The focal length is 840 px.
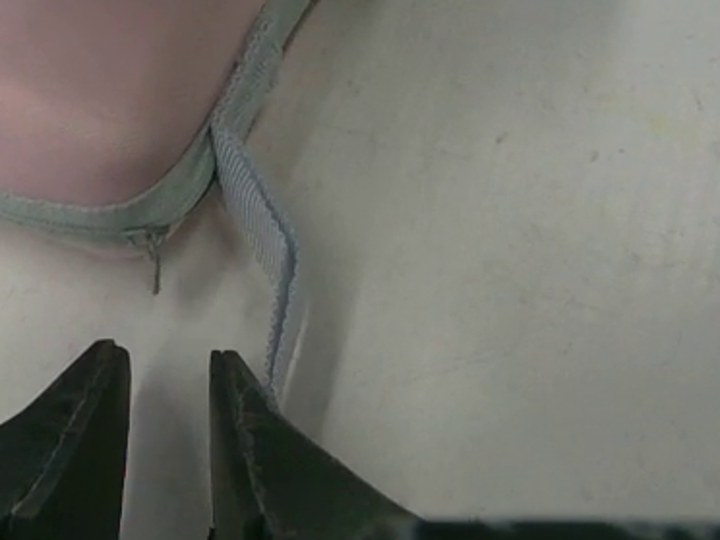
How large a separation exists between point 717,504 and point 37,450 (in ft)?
0.392

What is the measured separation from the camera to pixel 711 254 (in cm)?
17.6

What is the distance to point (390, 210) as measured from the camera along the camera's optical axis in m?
0.179

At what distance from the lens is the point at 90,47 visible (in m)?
0.130

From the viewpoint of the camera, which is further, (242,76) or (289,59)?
(289,59)

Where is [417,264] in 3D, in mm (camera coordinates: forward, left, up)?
(174, -11, 1)

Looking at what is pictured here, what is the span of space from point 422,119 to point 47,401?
0.363 ft

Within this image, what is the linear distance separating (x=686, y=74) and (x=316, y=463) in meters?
0.139

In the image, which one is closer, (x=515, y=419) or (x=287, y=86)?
(x=515, y=419)

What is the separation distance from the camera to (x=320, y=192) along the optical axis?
180 millimetres

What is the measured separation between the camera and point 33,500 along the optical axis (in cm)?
7.5

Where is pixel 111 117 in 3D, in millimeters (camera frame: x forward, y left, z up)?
(125, 38, 24)

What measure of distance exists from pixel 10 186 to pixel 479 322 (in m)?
0.092

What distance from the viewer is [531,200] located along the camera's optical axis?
18.0 cm

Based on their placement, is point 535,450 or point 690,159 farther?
point 690,159

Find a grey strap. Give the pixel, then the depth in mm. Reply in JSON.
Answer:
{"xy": [262, 211], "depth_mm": 153}

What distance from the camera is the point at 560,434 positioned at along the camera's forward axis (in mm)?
161

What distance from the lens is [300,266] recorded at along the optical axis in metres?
0.173
